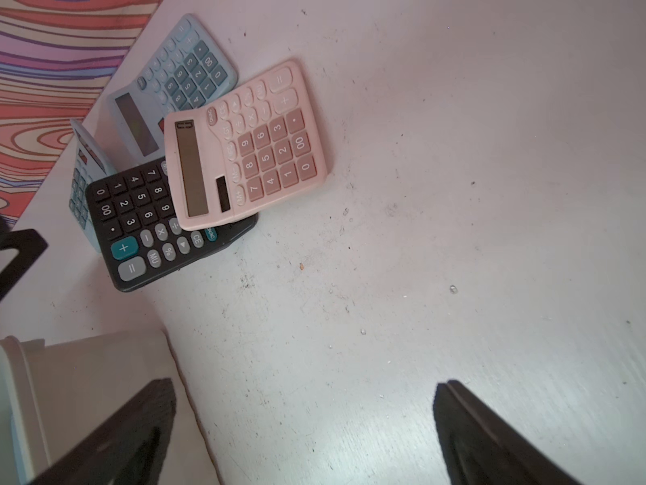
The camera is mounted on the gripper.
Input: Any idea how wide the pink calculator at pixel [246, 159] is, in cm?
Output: Around 15.4 cm across.
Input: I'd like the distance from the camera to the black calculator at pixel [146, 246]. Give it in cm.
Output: Depth: 27.4 cm.
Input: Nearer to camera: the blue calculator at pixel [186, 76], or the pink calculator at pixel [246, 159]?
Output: The pink calculator, by the look of it.
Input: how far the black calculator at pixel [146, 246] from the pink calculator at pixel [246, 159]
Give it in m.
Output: It's about 0.130 m.
